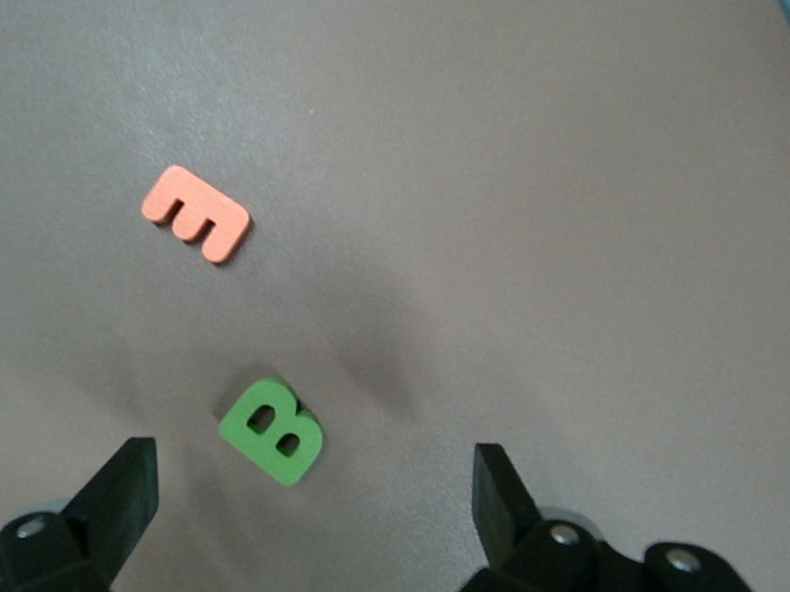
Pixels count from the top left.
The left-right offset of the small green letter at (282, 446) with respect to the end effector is 0.012 meters left.
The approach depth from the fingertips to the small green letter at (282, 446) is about 0.013 meters.
